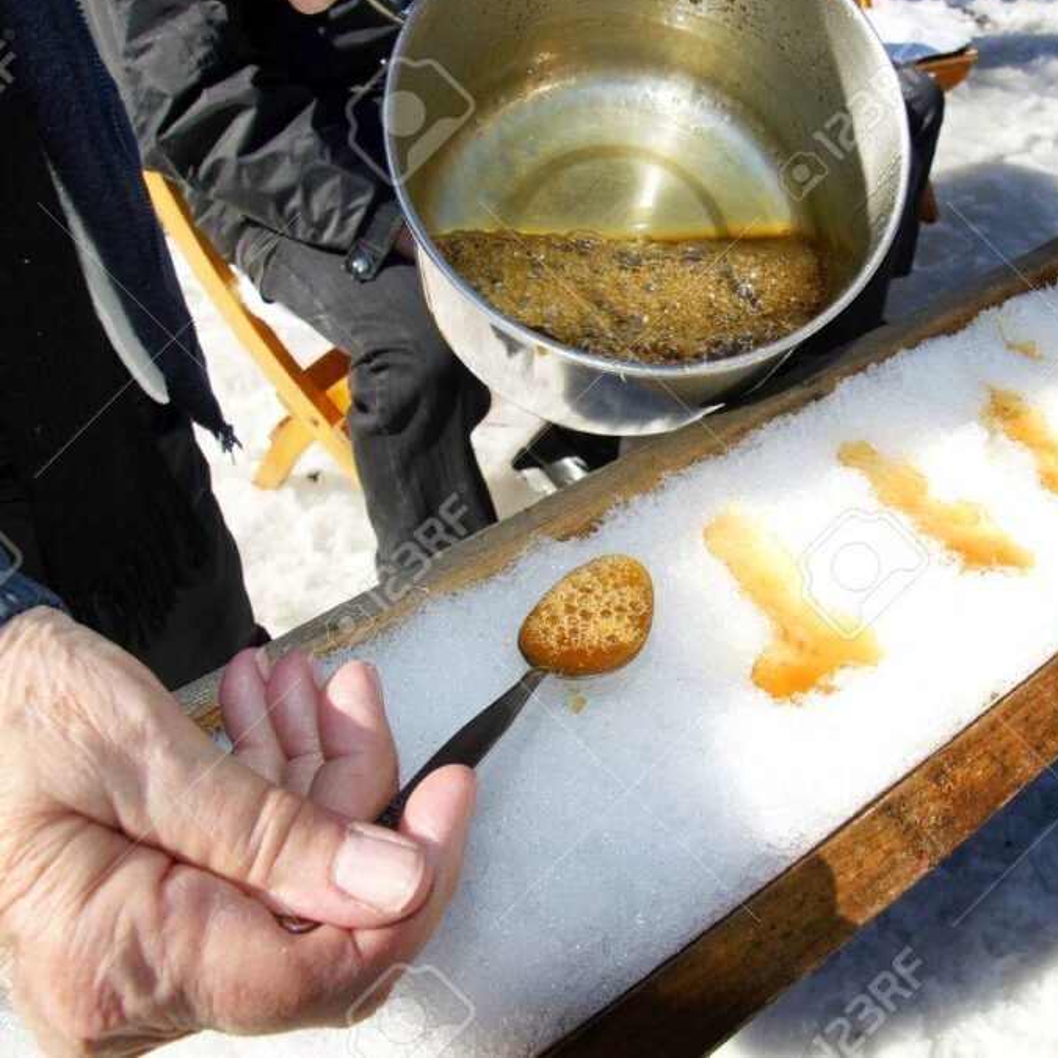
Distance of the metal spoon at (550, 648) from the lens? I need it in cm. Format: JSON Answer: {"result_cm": 36.2}
